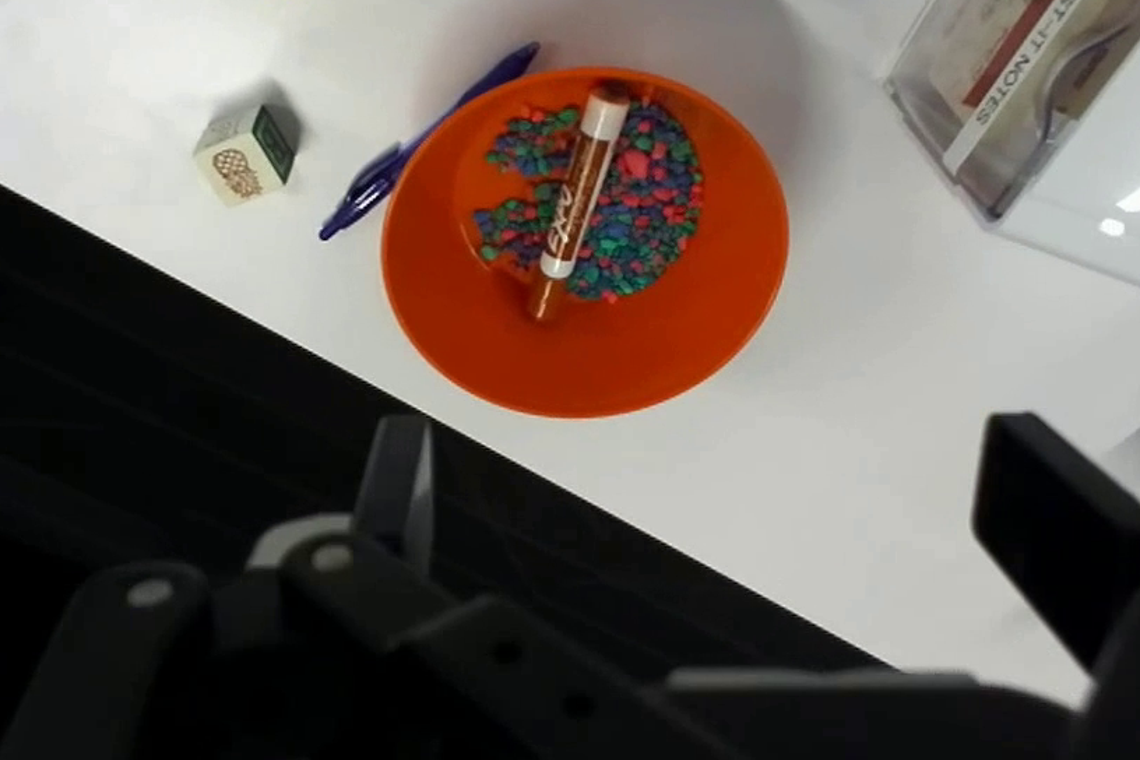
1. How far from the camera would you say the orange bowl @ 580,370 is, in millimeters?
505 millimeters
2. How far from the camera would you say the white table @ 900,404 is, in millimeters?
576 millimeters
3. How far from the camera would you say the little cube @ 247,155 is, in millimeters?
449 millimeters
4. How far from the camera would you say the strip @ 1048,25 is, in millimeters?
351 millimeters
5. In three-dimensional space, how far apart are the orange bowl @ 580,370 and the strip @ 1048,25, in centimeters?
25.0 centimeters
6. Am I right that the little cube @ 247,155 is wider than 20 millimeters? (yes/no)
yes
